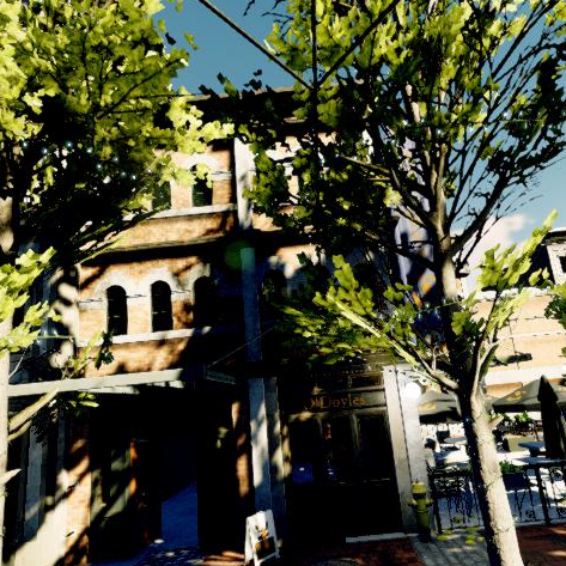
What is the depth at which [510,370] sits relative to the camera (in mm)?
24567

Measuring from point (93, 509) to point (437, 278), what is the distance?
782 centimetres

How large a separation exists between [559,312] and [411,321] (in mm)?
20185

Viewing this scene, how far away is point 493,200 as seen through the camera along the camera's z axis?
486 cm

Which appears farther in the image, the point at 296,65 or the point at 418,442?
the point at 418,442

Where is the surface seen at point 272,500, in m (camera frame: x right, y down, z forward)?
(-0.19, 4.23, 7.12)

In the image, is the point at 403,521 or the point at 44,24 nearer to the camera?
the point at 44,24

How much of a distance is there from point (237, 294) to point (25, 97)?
522cm

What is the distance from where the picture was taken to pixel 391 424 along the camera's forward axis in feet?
23.9

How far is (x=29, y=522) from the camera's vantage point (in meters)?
7.14

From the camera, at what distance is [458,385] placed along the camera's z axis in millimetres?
4121

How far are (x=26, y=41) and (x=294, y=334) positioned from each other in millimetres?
5911

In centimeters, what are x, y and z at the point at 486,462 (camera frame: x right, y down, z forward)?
(237, 209, 413)

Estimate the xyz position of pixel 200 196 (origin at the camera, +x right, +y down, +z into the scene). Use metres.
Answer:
(-1.91, -1.99, 9.43)

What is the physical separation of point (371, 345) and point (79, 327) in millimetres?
6831

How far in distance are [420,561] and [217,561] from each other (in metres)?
3.55

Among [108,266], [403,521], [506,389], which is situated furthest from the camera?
[506,389]

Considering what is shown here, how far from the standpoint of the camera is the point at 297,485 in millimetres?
7370

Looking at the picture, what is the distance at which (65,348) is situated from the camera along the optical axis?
8.16 meters

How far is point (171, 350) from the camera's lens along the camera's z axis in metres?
8.22

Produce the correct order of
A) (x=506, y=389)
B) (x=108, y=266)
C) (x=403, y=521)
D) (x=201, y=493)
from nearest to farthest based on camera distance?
1. (x=403, y=521)
2. (x=201, y=493)
3. (x=108, y=266)
4. (x=506, y=389)

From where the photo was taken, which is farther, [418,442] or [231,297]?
[231,297]

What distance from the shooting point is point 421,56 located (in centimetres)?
362
